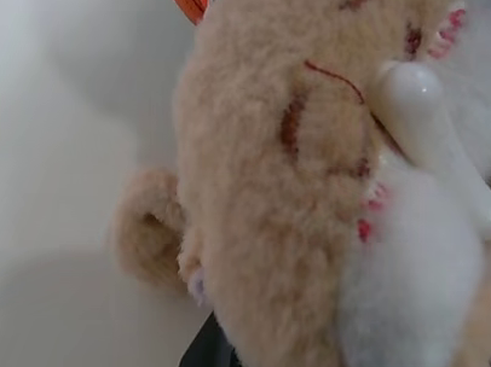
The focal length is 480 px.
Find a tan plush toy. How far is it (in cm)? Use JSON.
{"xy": [352, 211], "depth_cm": 5.8}
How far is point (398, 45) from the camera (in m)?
0.066
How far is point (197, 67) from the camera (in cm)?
6.7
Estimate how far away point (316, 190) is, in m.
0.058
